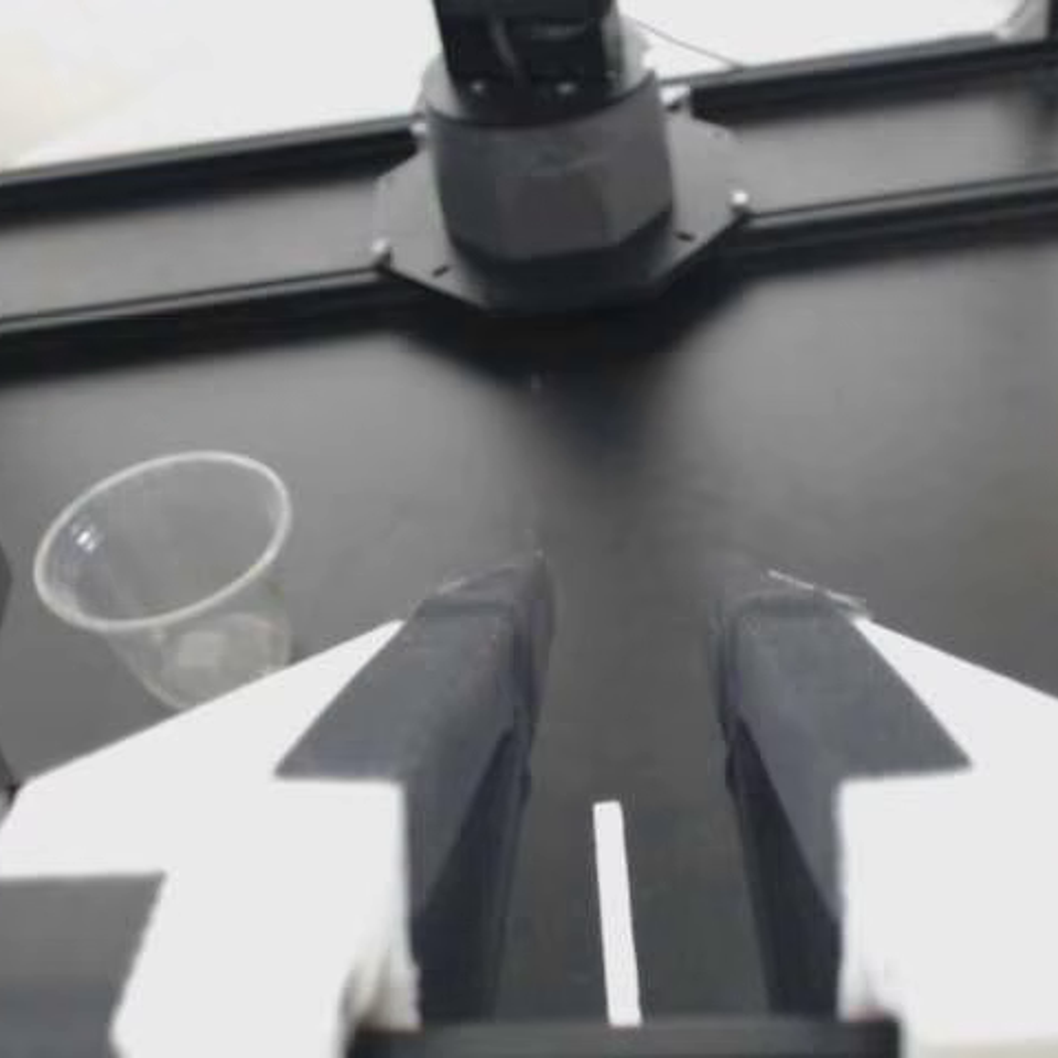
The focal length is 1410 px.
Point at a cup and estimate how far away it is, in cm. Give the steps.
Pixel: (173, 574)
Endpoints: (163, 457), (163, 702)
Size in pixels = 702 - 457 = 245 px
Actual size: about 9.6 cm
Depth = focal length * actual size / size in pixels = 1410 * 9.6 / 245 = 55.2 cm
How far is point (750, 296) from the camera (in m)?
0.712
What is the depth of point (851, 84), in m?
0.865
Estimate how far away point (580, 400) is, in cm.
66.4
